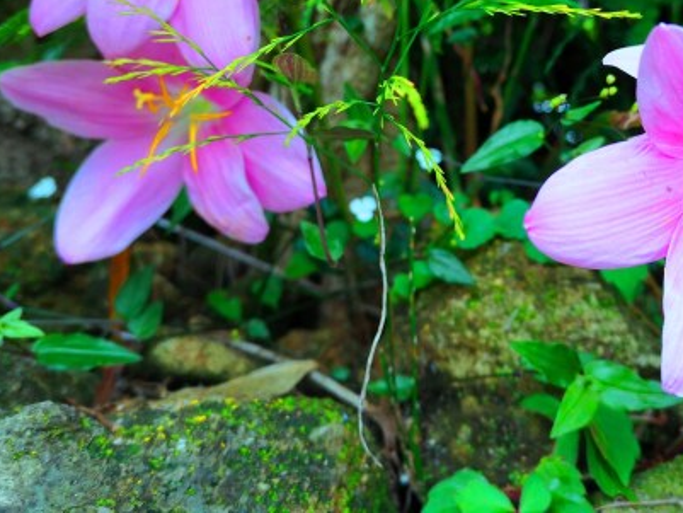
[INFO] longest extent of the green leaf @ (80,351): 0.9in
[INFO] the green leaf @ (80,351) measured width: 0.3in
